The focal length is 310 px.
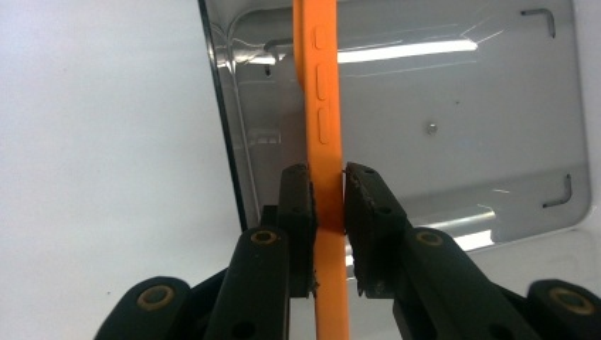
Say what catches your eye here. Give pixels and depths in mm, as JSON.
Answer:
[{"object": "thin orange phone-like slab", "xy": [322, 106], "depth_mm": 92}]

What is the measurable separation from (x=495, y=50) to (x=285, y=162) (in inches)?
5.92

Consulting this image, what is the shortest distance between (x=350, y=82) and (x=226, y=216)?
0.349 ft

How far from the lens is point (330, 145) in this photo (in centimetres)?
9.3

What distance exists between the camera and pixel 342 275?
94 millimetres

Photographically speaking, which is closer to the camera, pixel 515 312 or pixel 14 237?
pixel 515 312

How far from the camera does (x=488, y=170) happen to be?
0.197 meters

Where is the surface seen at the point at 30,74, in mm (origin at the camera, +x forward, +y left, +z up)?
(159, 140, 50)

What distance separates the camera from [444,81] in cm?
18.9

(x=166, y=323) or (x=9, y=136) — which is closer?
(x=166, y=323)

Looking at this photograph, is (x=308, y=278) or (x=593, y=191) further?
(x=593, y=191)

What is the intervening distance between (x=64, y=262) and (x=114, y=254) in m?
0.026

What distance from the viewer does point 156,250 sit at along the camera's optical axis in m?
0.173

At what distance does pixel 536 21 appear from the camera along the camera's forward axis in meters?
0.196

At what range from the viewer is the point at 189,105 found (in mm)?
170

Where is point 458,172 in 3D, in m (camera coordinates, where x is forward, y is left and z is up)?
(0.194, -0.100, -0.001)

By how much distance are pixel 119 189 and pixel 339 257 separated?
134mm

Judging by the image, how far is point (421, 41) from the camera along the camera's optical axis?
0.609 feet
